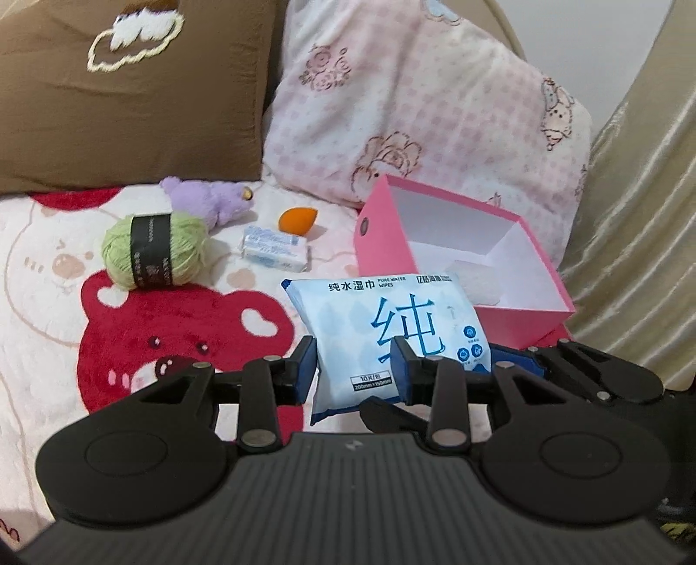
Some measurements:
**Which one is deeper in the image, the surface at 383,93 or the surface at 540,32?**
surface at 540,32

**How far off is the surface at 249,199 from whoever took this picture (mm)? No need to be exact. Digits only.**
450

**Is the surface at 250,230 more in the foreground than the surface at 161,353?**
Nope.

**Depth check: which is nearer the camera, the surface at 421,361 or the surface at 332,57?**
surface at 421,361

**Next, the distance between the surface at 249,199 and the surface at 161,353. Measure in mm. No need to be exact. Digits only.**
260

